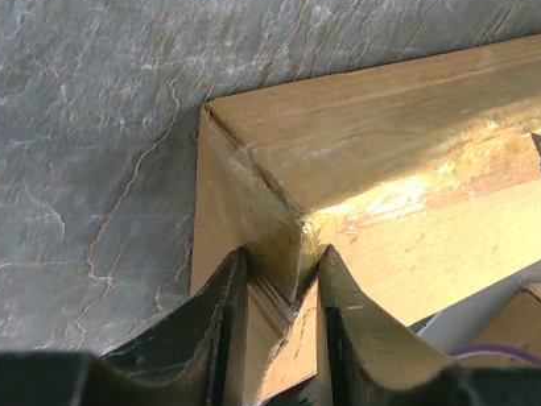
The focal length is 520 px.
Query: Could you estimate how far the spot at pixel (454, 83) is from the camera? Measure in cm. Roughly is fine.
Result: ~16 centimeters
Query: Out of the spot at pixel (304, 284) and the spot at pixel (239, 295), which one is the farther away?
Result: the spot at pixel (304, 284)
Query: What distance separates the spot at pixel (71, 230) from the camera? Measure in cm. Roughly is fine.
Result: ~15 centimeters
